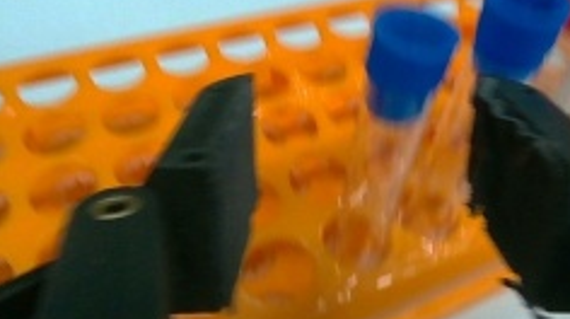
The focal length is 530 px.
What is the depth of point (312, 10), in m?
0.21
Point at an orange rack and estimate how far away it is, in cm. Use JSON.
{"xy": [37, 131], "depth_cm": 16.3}
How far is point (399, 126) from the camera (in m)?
0.11
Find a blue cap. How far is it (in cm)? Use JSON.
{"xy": [414, 42], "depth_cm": 9.4}
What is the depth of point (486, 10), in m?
0.10
